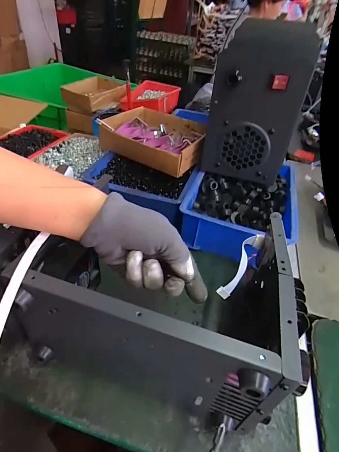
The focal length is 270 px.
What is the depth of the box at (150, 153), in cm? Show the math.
Edge pixels: (98, 120), (201, 153)
Actual size ≈ 24.8 cm
Size in pixels = √((201 - 98)² + (153 - 120)²) = 108 px
Depth = focal length × actual size / size in pixels = 270 × 24.8 / 108 = 62.0 cm
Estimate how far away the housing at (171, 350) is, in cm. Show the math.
Edge pixels: (22, 320), (307, 320)
Actual size ≈ 35.1 cm
Size in pixels = 307 - 22 = 285 px
Depth = focal length × actual size / size in pixels = 270 × 35.1 / 285 = 33.3 cm
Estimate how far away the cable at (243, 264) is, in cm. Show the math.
Edge pixels: (259, 234), (220, 297)
Actual size ≈ 9.8 cm
Size in pixels = √((259 - 220)² + (297 - 234)²) = 74 px
Depth = focal length × actual size / size in pixels = 270 × 9.8 / 74 = 35.8 cm
